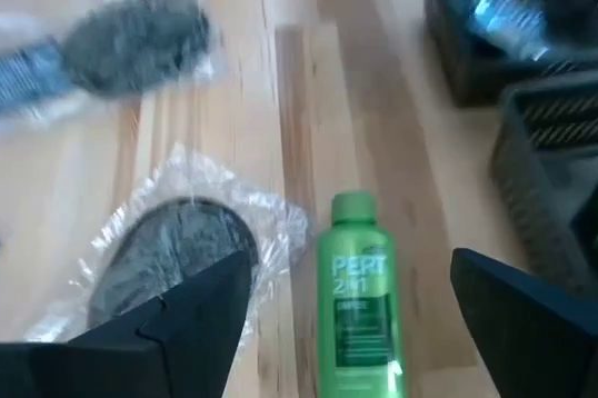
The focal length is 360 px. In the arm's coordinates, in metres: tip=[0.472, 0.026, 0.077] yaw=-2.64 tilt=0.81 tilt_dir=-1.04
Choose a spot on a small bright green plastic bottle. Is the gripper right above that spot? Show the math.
Small bright green plastic bottle: pixel (349, 295)
Going straight down, the gripper lands at: (353, 299)
Error right in the picture ≈ -0.001 m
Error up in the picture ≈ 0.002 m
Picture right, in the arm's axes = (cos(yaw), sin(yaw)) = (cos(-2.64), sin(-2.64)) = (-0.877, -0.481)
Picture up, in the arm's axes = (-sin(yaw), cos(yaw)) = (0.481, -0.877)
Move = error right × picture right + error up × picture up = -0.001 × (-0.877, -0.481) + 0.002 × (0.481, -0.877) = (0.002, -0.001) m
Goal = tip + move = (0.472, 0.026) + (0.002, -0.001) = (0.474, 0.025) m
Length of the move = √(0.002² + (-0.001)²) = 0.002 m
Lined up (within 0.02 m)? 0.002 < 0.02, so yes
